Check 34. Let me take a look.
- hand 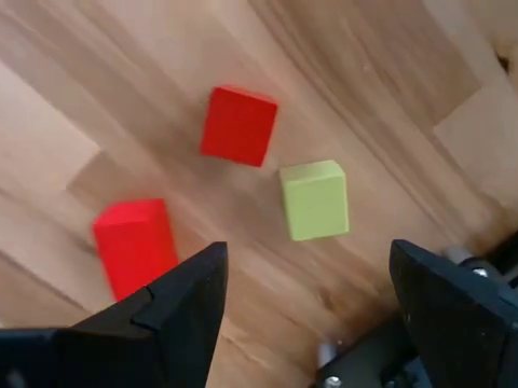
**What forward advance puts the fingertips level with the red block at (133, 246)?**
Roughly 2.0 inches

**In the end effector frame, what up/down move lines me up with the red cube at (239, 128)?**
1.2 inches up

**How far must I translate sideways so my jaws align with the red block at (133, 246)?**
3.2 inches to the left

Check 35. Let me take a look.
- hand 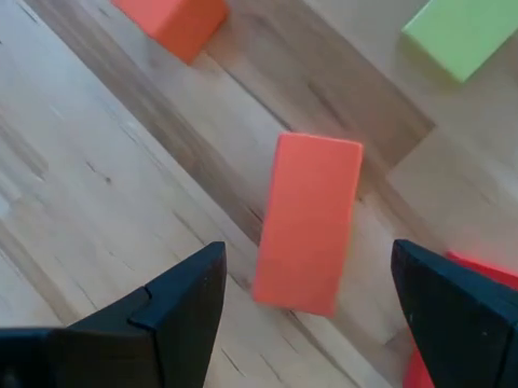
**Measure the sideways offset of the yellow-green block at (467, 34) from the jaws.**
2.2 inches to the right

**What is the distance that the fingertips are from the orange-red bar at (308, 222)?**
Roughly 0.5 inches

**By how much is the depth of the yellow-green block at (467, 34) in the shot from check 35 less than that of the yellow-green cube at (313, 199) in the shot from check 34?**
1.5 inches

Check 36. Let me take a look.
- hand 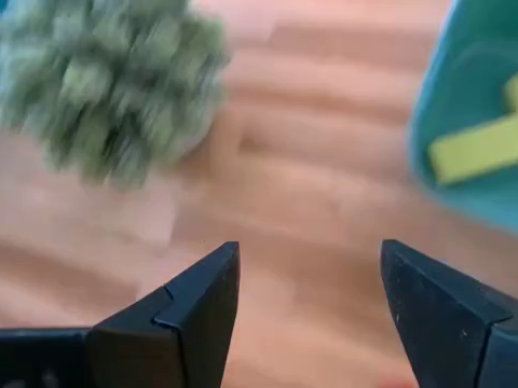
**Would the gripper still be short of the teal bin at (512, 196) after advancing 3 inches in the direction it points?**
Yep

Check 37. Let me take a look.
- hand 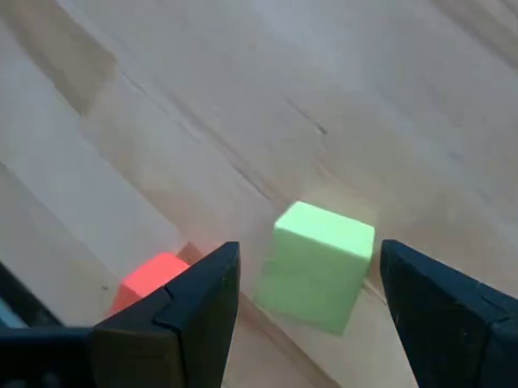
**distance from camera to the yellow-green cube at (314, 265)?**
Roughly 3.8 inches

